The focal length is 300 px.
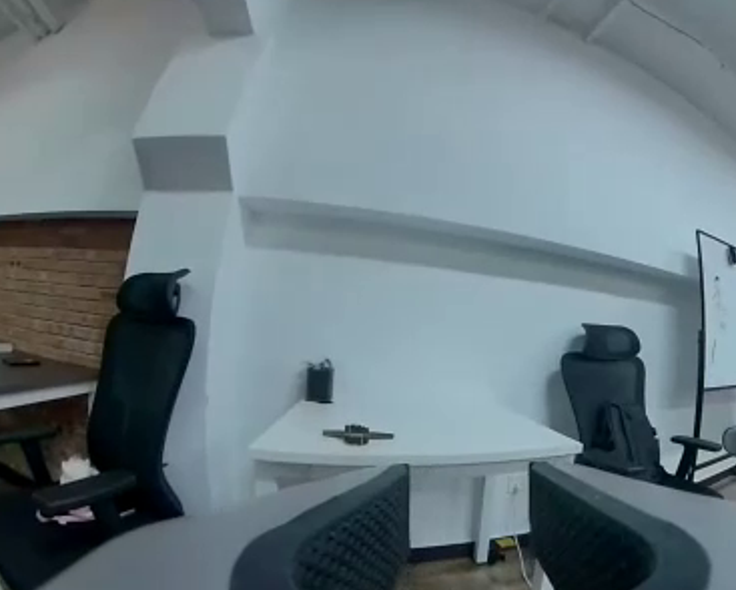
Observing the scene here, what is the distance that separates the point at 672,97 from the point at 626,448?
9.156 feet

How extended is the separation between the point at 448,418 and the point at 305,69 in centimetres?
167.6

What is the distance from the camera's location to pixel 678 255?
1.209m

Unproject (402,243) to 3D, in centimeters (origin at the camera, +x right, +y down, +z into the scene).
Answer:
(14.9, -23.5, 139.4)

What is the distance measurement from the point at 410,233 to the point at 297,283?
544 millimetres

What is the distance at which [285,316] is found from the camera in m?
1.351

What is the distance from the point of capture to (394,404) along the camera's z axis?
3.904 feet

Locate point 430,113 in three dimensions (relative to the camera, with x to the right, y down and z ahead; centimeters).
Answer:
(24.5, -86.3, 132.3)

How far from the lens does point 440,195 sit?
125.5 centimetres

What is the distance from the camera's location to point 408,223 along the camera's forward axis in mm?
1337

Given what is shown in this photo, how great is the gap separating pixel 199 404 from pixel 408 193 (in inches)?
45.24

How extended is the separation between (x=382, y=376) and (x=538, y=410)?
0.796 m

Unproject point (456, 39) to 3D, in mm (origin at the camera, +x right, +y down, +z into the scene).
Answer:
(381, -1459, 1412)

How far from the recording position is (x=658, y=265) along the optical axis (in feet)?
3.934

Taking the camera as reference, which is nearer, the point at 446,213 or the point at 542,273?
the point at 446,213

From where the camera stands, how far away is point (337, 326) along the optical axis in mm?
1342

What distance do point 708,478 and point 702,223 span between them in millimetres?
2037

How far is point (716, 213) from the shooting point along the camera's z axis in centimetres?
126.5

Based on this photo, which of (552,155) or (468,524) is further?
(552,155)

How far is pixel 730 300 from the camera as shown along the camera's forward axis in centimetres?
99.3

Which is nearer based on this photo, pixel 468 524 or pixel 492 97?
pixel 468 524
